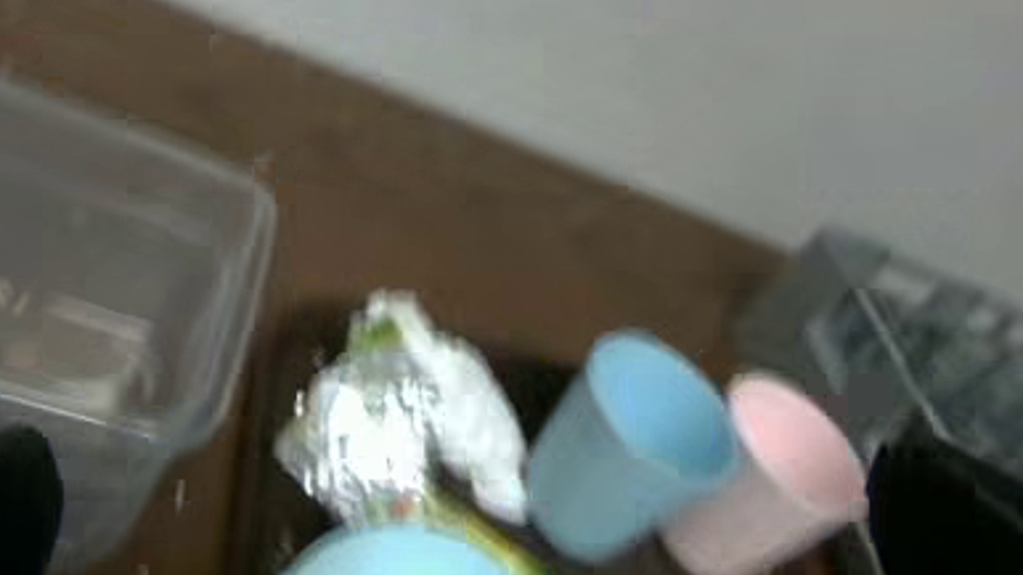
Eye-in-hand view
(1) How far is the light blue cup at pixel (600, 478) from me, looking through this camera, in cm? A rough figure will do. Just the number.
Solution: 36
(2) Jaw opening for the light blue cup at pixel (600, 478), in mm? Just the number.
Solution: 69
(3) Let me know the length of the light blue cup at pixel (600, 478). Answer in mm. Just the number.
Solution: 98
